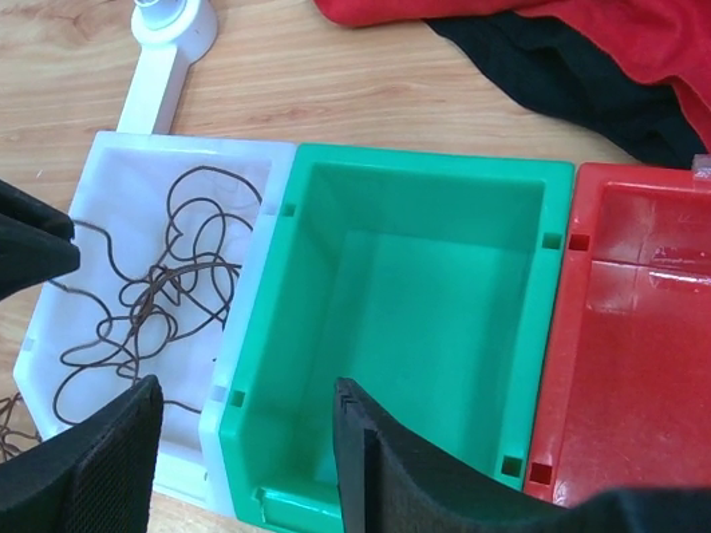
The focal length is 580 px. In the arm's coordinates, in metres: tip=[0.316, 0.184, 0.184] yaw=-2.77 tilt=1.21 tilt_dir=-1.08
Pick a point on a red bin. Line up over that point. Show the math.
Red bin: pixel (692, 398)
Spot straight below the gripper: (365, 454)
Offset right in the picture ≈ 0.151 m
Offset up in the picture ≈ 0.019 m
Picture right, in the arm's axes = (cos(yaw), sin(yaw)) = (cos(-2.77), sin(-2.77)) = (-0.932, -0.363)
Picture up, in the arm's axes = (-sin(yaw), cos(yaw)) = (0.363, -0.932)
Move = offset right * picture right + offset up * picture up = 0.151 * (-0.932, -0.363) + 0.019 * (0.363, -0.932) = (-0.134, -0.073) m
Goal = tip + move = (0.316, 0.184) + (-0.134, -0.073) = (0.182, 0.111) m
Length of the move = sqrt((-0.134)^2 + (-0.073)^2) = 0.153 m
Lined up already (within 0.02 m)? 0.153 >= 0.02, so no
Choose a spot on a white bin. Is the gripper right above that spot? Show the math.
White bin: pixel (133, 168)
Spot straight below the gripper: (365, 454)
Offset right in the picture ≈ -0.111 m
Offset up in the picture ≈ 0.155 m
Picture right, in the arm's axes = (cos(yaw), sin(yaw)) = (cos(-2.77), sin(-2.77)) = (-0.932, -0.363)
Picture up, in the arm's axes = (-sin(yaw), cos(yaw)) = (0.363, -0.932)
Move = offset right * picture right + offset up * picture up = -0.111 * (-0.932, -0.363) + 0.155 * (0.363, -0.932) = (0.160, -0.104) m
Goal = tip + move = (0.316, 0.184) + (0.160, -0.104) = (0.476, 0.080) m
Length of the move = sqrt(0.160^2 + (-0.104)^2) = 0.191 m
Lined up (within 0.02 m)? 0.191 >= 0.02, so no
